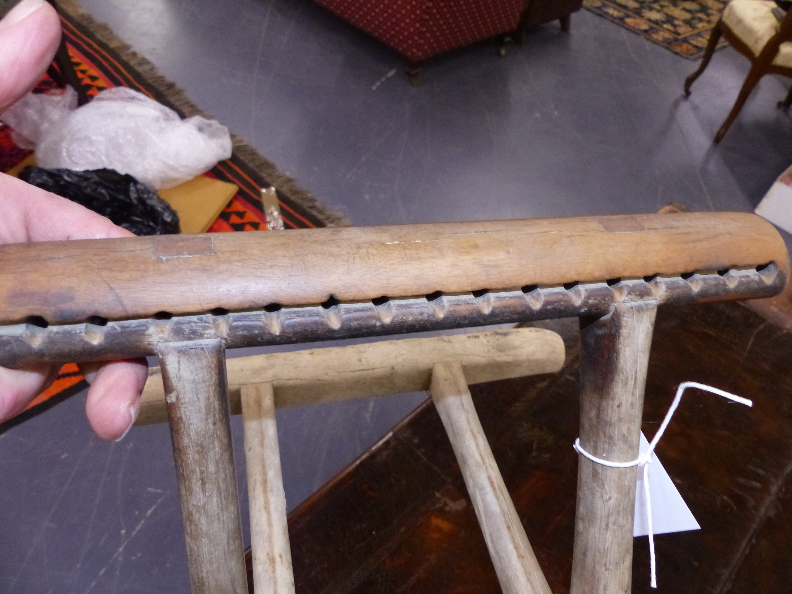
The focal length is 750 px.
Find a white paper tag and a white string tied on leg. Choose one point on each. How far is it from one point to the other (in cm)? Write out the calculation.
White paper tag: pixel (660, 501), depth ≈ 29.3 cm
White string tied on leg: pixel (648, 453), depth ≈ 27.7 cm
Gap in the image plane ≈ 2.5 cm
Depth gap = 29.3 - 27.7 = 1.6 cm
Total distance = sqrt(gap in the image plane^2 + depth gap^2) = sqrt(2.5^2 + 1.6^2) = 3.0 cm
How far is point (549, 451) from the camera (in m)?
0.43
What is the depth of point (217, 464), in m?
0.24
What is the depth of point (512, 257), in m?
0.25
